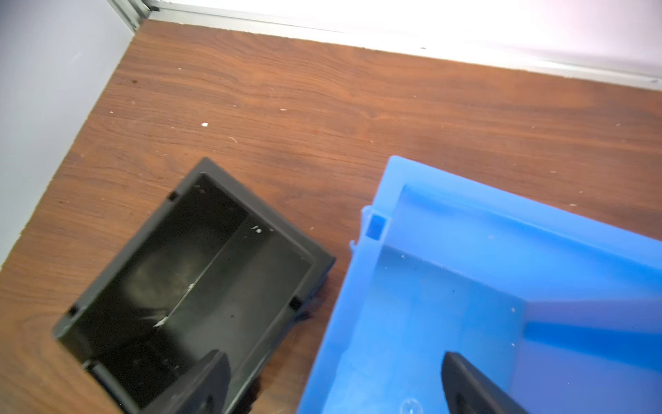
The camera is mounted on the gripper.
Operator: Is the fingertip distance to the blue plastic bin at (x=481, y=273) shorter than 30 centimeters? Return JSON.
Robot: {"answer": true}
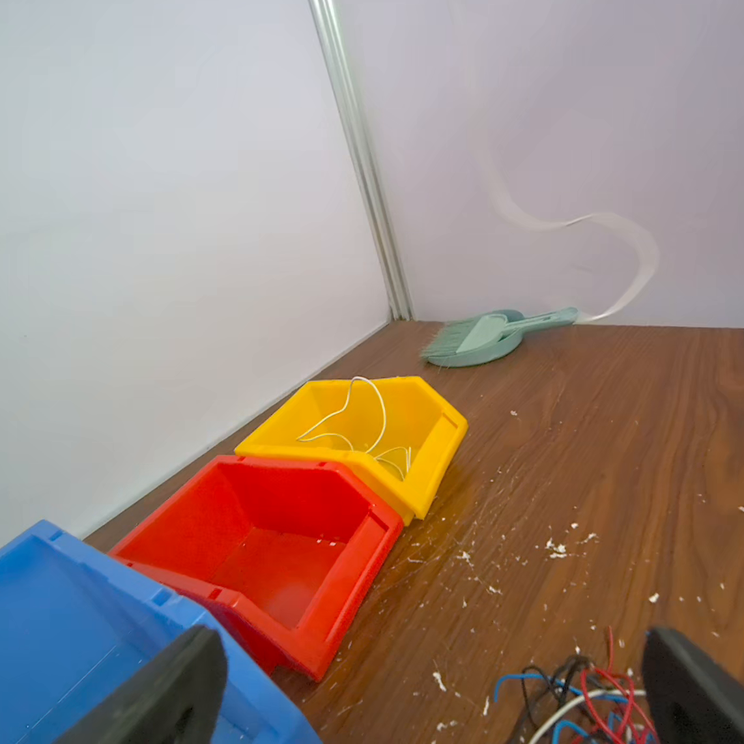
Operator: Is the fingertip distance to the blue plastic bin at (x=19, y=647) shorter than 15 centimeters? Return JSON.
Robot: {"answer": false}
